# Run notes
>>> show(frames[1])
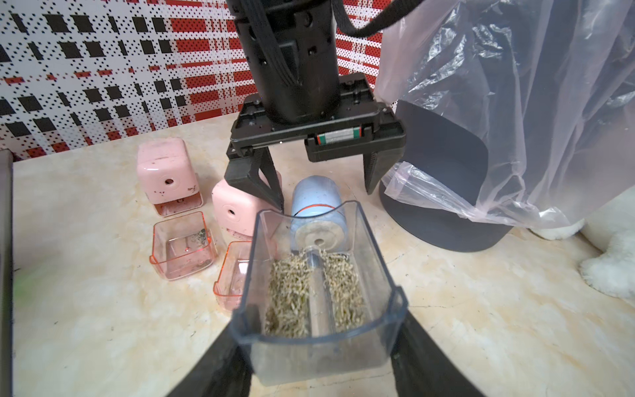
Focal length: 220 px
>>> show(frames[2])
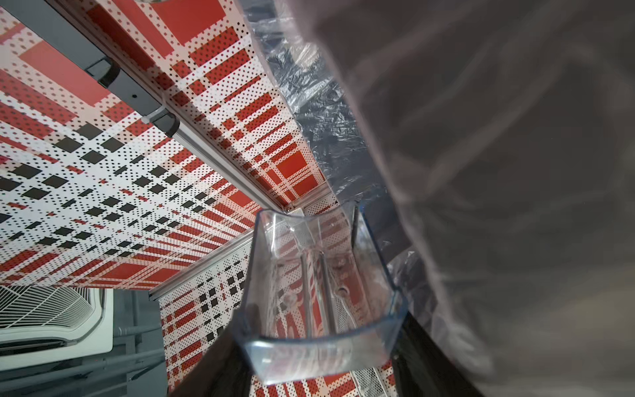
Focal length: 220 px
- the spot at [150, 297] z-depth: 73.4 cm.
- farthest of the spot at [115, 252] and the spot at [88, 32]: The spot at [115, 252].
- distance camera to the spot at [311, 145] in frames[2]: 24.8 cm.
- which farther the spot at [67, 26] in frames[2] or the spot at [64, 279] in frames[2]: The spot at [64, 279] in frames[2].
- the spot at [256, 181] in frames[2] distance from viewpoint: 56.9 cm.
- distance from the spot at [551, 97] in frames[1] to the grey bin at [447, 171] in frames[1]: 8.9 cm.
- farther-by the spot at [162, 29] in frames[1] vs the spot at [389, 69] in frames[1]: 23.2 cm.
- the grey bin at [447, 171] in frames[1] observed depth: 22.4 cm.
